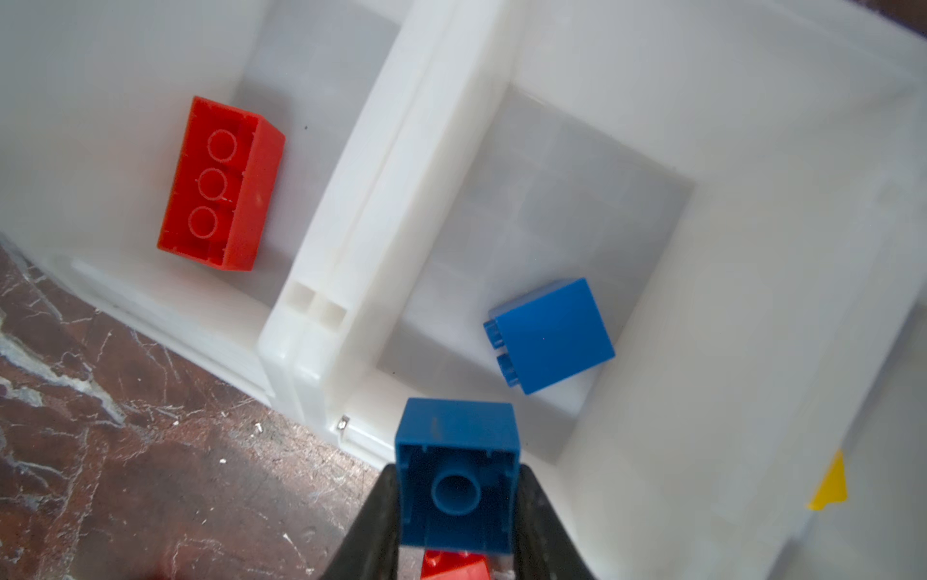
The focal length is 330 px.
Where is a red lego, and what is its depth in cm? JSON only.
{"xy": [233, 146], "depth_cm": 14.5}
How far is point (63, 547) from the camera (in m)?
0.174
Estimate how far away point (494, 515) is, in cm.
8.9
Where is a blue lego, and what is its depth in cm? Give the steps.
Position in the image: (458, 448)
Edge pixels: (398, 472), (516, 479)
Size in the image = sqrt((516 - 398)^2 + (479 - 472)^2) = 118 px
Actual size ≈ 3.0 cm
Depth = focal length * actual size / size in the image = 330 * 3.0 / 118 = 8.4 cm
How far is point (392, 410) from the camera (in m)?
0.134
